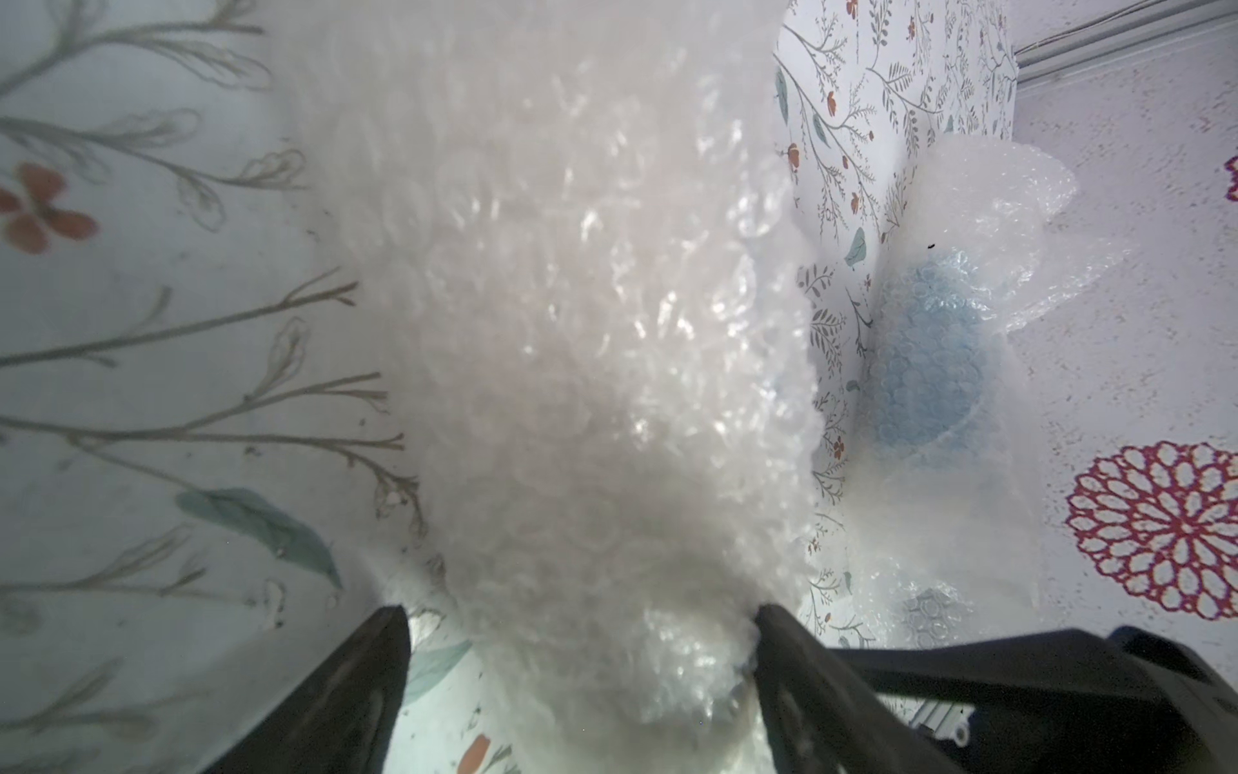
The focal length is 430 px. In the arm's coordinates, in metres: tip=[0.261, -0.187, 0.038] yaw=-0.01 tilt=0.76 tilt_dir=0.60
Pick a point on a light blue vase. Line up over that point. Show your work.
Light blue vase: pixel (932, 361)
Where the gripper would land: (591, 627)
Error right in the picture ≈ 0.259 m
Error up in the picture ≈ 0.052 m
Picture right, in the arm's axes = (cos(yaw), sin(yaw)) = (cos(-0.01), sin(-0.01)) = (1.000, -0.010)
Picture up, in the arm's axes = (-sin(yaw), cos(yaw)) = (0.010, 1.000)
Move = error right × picture right + error up × picture up = 0.259 × (1.000, -0.010) + 0.052 × (0.010, 1.000) = (0.260, 0.049) m
Target = tip + move = (0.261, -0.187) + (0.260, 0.049) = (0.521, -0.138) m
Distance to move = √(0.260² + 0.049²) = 0.265 m
Already lined up (within 0.02 m)? 0.265 ≥ 0.02, so no
